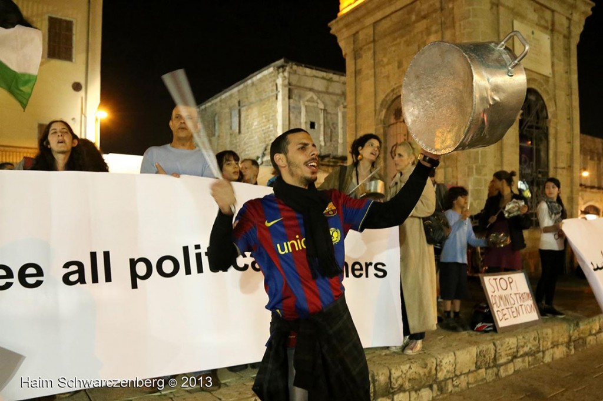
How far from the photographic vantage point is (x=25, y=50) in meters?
5.58

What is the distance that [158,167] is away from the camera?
3.57 m

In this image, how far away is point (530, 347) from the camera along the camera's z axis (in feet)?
15.9

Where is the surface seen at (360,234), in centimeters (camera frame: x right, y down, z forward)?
(55, 32, 411)

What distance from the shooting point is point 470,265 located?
9719 millimetres

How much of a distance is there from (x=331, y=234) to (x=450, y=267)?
3.60 m

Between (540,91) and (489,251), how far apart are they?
793cm

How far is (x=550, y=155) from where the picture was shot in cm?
1203

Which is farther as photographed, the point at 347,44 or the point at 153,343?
the point at 347,44

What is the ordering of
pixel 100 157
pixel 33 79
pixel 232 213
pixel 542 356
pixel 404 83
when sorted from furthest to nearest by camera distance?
pixel 33 79
pixel 542 356
pixel 100 157
pixel 404 83
pixel 232 213

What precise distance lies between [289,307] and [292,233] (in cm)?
35

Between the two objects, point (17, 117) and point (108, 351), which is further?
point (17, 117)

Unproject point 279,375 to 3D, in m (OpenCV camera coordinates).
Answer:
(-0.10, 0.81, 2.03)

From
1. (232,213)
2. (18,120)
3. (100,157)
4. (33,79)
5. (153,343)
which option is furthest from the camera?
(18,120)

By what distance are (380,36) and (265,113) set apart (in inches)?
684

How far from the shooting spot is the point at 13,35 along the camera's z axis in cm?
535

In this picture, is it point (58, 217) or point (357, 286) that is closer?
point (58, 217)

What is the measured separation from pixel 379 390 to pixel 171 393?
1663mm

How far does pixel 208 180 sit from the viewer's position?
3.47 m

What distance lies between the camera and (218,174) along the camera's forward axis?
6.56 feet

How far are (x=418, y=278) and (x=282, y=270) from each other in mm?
2468

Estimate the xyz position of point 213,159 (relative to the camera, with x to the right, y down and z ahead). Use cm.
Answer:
(-42, -19, 207)

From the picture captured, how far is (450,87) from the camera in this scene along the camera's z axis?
2.21m
